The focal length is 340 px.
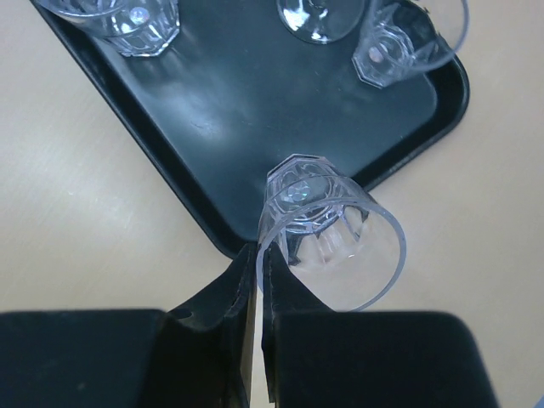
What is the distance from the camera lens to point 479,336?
0.990 ft

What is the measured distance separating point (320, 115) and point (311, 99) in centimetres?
1.5

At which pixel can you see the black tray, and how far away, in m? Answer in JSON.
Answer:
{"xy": [221, 93], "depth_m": 0.278}

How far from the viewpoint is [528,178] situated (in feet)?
0.956

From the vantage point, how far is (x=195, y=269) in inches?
11.43

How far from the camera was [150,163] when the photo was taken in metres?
0.282

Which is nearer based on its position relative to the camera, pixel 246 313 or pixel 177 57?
pixel 246 313

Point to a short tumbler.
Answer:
(327, 225)

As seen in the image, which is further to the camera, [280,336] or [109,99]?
[109,99]

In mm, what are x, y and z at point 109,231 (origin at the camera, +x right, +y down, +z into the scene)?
(-140, 21, 285)

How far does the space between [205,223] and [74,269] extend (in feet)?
0.417

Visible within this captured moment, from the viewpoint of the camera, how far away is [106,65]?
0.271 metres

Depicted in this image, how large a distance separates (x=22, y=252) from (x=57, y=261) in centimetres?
3.0

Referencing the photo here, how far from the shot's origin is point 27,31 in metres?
0.270

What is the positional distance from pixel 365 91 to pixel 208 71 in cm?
13.1

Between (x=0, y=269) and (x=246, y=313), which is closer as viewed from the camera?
(x=246, y=313)

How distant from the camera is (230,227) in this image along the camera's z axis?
0.938 feet

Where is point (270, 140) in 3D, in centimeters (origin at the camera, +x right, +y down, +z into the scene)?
(-0.2, -5.5, 28.2)

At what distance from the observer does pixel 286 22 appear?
0.273m
